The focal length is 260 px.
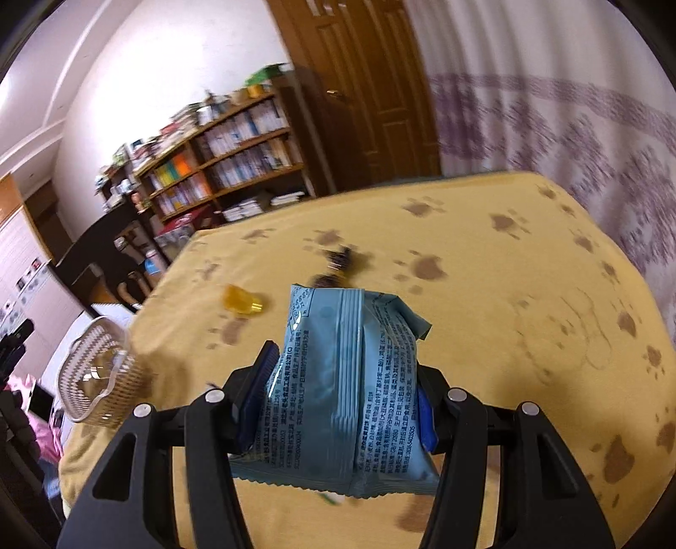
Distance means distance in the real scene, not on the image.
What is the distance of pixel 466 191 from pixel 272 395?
426 mm

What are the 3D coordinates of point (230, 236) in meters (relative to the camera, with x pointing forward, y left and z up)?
(0.503, 0.220, 0.087)

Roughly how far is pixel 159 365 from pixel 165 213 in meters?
2.365

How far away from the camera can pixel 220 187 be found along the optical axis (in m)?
1.769

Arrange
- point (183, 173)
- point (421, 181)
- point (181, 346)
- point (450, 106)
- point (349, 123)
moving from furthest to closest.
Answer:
point (183, 173), point (349, 123), point (450, 106), point (421, 181), point (181, 346)

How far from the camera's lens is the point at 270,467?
69 millimetres

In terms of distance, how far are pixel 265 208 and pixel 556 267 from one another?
1.829 m

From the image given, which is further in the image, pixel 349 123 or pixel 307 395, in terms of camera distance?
pixel 349 123

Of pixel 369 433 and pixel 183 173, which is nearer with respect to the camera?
pixel 369 433

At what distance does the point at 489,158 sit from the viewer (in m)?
0.844

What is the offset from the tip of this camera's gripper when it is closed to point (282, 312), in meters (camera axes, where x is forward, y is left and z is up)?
(0.173, 0.065, -0.004)

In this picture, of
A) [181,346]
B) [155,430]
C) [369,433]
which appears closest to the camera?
[155,430]

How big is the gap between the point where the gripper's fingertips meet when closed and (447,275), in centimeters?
18.6

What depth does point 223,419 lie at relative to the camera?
65 millimetres

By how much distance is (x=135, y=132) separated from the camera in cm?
164.0

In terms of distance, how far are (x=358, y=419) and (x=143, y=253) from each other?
3692 mm

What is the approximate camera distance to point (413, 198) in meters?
0.407

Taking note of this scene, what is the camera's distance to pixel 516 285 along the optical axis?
0.733ft

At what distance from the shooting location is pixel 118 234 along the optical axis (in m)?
0.647

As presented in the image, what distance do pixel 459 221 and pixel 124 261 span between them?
3.128 feet

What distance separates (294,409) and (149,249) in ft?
11.023

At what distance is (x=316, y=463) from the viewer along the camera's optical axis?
0.070m

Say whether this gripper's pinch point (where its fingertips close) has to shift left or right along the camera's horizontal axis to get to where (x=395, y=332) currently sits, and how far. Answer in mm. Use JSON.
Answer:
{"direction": "right", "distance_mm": 22}

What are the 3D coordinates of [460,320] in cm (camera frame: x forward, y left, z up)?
(22.1, -11.6, -3.9)

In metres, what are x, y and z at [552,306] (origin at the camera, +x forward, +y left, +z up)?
(0.189, -0.212, -0.028)

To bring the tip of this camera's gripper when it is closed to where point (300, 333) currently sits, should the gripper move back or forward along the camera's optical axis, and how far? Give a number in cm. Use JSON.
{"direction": "back", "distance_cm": 3.1}

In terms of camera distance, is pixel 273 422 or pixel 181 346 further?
pixel 181 346
